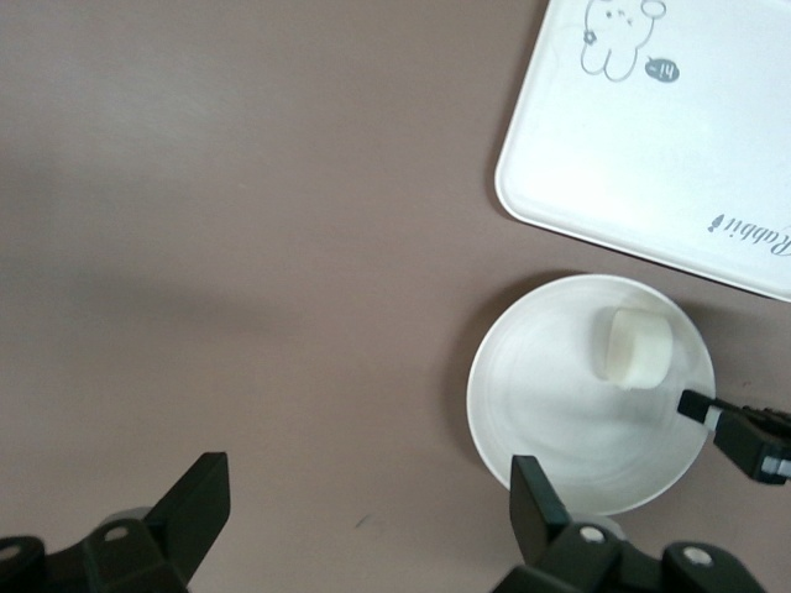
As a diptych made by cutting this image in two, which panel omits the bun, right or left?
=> left
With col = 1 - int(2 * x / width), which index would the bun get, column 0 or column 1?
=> column 0
